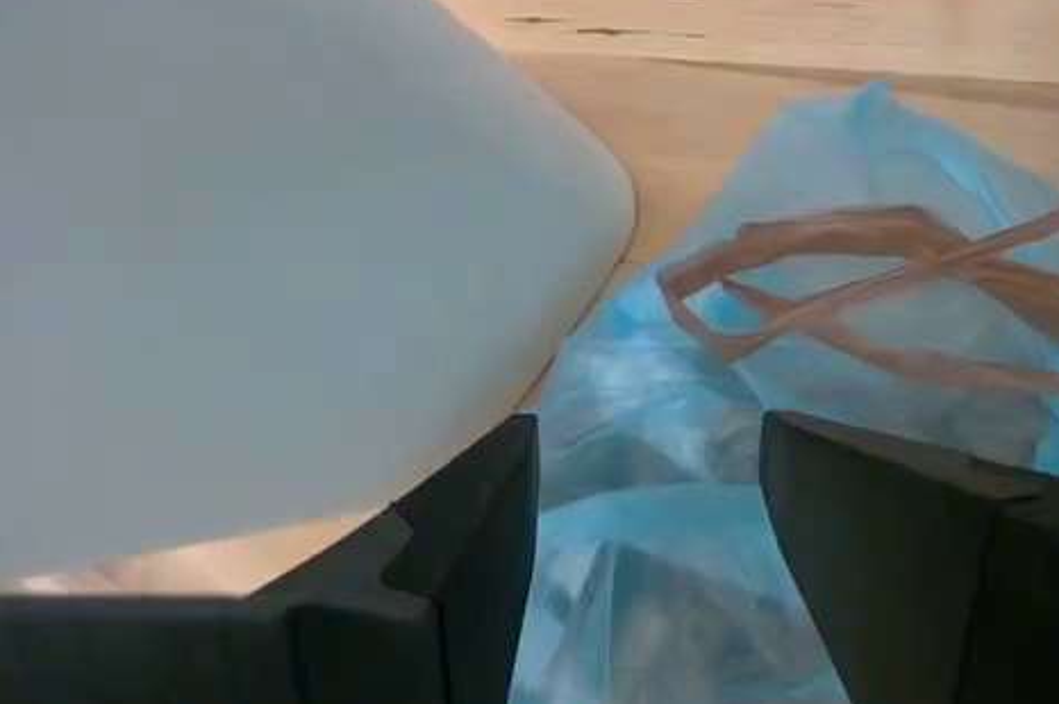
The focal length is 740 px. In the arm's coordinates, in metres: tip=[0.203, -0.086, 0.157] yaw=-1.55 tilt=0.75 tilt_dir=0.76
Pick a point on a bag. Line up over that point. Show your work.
Bag: pixel (994, 346)
Spot straight below the gripper: (873, 437)
Gap right in the picture ~ 0.039 m
Gap up in the picture ~ 0.026 m
Picture right, in the arm's axes = (cos(yaw), sin(yaw)) = (cos(-1.55), sin(-1.55)) = (0.021, -1.000)
Picture up, in the arm's axes = (-sin(yaw), cos(yaw)) = (1.000, 0.021)
Move = gap right * picture right + gap up * picture up = 0.039 * (0.021, -1.000) + 0.026 * (1.000, 0.021) = (0.027, -0.038) m
Goal = tip + move = (0.203, -0.086) + (0.027, -0.038) = (0.230, -0.124) m
Distance to move = sqrt(0.027**2 + (-0.038)**2) = 0.047 m
Lined up before moving (within 0.02 m)? 0.047 >= 0.02, so no
